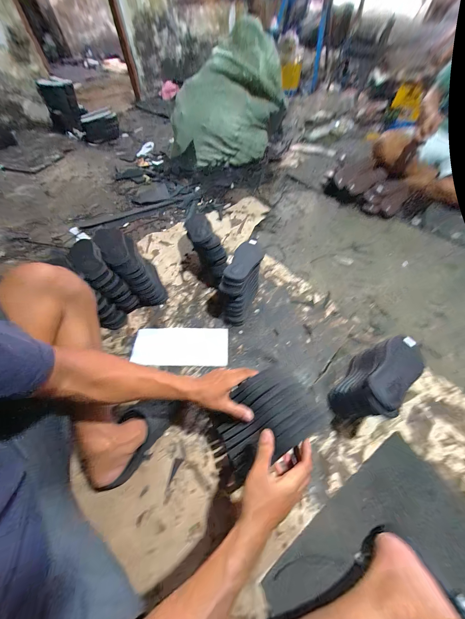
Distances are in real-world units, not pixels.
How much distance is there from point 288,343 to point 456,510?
492 mm

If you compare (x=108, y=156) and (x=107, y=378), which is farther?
(x=108, y=156)

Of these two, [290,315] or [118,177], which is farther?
[118,177]

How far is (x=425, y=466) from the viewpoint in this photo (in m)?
0.491

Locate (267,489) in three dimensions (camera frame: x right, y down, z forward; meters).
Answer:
(0.054, 0.278, 0.320)

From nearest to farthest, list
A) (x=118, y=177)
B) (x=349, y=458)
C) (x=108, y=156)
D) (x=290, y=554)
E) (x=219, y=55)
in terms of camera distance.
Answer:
(x=290, y=554)
(x=349, y=458)
(x=219, y=55)
(x=118, y=177)
(x=108, y=156)

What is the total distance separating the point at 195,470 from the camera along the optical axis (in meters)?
0.488

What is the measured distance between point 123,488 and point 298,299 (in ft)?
2.363

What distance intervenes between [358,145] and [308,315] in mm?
1396

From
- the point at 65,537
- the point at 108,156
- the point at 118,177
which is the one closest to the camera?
the point at 65,537

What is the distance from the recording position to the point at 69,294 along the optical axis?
14.31 inches

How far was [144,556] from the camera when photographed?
406 millimetres

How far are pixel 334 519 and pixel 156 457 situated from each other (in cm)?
41.3

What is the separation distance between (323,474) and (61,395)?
0.563 metres

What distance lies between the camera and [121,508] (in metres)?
0.447

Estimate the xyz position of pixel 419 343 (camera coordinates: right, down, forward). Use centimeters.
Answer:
(60.6, 11.1, 67.2)

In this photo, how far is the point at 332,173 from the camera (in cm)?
112.5

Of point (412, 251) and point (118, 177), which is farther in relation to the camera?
point (118, 177)

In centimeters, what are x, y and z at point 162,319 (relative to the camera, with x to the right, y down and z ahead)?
(-24.2, 3.3, 71.7)

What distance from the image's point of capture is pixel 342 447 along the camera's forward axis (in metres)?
0.512

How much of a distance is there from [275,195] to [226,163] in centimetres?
37.2

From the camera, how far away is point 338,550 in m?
0.415

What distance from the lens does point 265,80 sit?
1.038 metres
